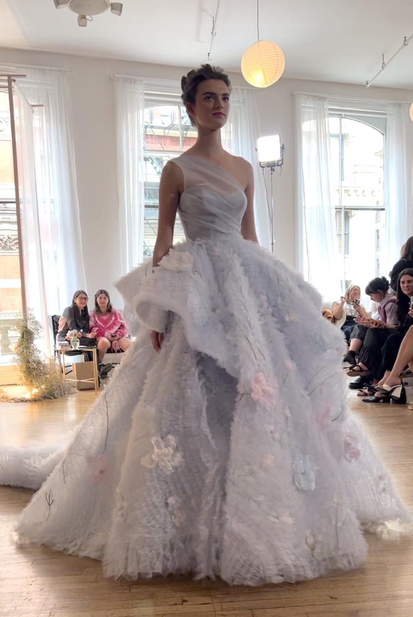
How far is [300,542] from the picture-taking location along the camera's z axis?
1.34 meters

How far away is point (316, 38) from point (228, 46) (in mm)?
1047

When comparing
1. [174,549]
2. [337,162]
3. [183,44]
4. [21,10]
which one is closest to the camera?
[174,549]

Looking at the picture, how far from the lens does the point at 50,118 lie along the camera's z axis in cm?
602

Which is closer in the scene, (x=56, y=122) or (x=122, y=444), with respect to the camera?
(x=122, y=444)

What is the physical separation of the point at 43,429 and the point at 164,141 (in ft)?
15.5

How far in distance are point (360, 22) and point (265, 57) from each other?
1878 millimetres

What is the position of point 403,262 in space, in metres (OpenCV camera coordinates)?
(1.75, -0.41, 4.39)

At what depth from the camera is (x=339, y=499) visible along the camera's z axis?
4.58 ft

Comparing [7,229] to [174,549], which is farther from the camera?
[7,229]

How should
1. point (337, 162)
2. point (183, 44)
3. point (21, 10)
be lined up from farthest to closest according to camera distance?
point (337, 162)
point (183, 44)
point (21, 10)

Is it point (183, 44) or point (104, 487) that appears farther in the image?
point (183, 44)

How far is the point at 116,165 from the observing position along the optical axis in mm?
6355

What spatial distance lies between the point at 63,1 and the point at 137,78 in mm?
1924

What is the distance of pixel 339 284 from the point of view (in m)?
7.18

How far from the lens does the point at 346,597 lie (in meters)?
1.31

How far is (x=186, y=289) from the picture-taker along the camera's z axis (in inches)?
57.2

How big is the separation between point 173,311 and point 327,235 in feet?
19.6

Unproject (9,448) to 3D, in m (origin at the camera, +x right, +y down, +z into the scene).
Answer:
(-0.92, 0.65, 2.29)

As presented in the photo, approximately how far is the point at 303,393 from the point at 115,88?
5.88 metres

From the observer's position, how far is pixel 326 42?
5.94m

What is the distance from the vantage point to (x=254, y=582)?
4.30 feet

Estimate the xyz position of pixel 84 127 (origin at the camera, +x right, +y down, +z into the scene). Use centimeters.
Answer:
(-155, -229, 625)
